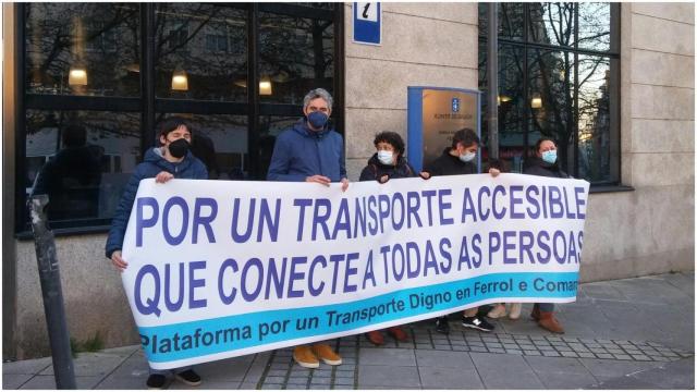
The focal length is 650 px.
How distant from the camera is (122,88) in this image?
521 cm

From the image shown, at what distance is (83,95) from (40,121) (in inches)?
14.7

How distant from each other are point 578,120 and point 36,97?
256 inches

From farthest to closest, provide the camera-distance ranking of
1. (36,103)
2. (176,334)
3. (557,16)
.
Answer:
(557,16) → (36,103) → (176,334)

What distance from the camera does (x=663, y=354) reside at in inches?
201

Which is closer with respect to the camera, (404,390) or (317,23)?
(404,390)

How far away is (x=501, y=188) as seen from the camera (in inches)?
210

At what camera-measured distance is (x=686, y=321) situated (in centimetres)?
619

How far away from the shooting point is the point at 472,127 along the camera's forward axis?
6.40 m

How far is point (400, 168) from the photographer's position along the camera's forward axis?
5078 millimetres

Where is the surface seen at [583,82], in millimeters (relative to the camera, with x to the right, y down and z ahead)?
(3072, -1490, 8500)

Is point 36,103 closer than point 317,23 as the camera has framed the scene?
Yes

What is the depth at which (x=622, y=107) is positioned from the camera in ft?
27.9

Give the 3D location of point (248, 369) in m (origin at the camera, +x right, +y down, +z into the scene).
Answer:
(-0.69, 1.20, 4.49)

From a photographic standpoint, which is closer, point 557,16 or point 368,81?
point 368,81

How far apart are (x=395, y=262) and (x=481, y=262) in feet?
2.80

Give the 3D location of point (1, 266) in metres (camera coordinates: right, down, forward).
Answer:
(-2.46, 0.50, 4.61)

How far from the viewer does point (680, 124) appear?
891 centimetres

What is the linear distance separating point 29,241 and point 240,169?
5.92 feet

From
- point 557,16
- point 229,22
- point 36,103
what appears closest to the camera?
point 36,103

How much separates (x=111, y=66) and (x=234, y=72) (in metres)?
1.05

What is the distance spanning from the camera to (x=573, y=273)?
5.54m

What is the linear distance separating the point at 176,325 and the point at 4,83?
7.33 feet
